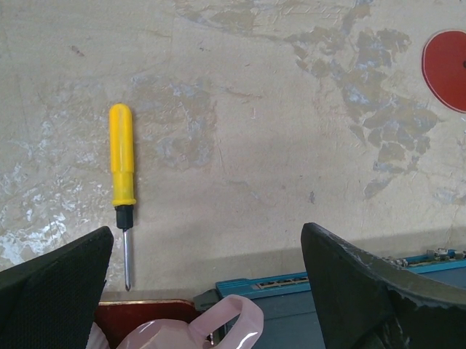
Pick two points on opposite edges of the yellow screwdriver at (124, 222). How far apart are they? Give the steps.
True size ≈ 14.8 cm
Opposite edges: (119, 104), (127, 290)
Size in the image = √((127 - 119)² + (290 - 104)²) = 186 px
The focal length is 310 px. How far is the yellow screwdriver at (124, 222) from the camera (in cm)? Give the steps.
Depth = focal length × true size / size in the image = 310 × 14.8 / 186 = 24.7 cm
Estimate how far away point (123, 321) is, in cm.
23.8
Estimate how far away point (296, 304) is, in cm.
23.0
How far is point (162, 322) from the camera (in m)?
0.221
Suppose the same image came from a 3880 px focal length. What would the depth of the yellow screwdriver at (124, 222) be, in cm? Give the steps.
Depth = focal length × true size / size in the image = 3880 × 14.8 / 186 = 308.7 cm
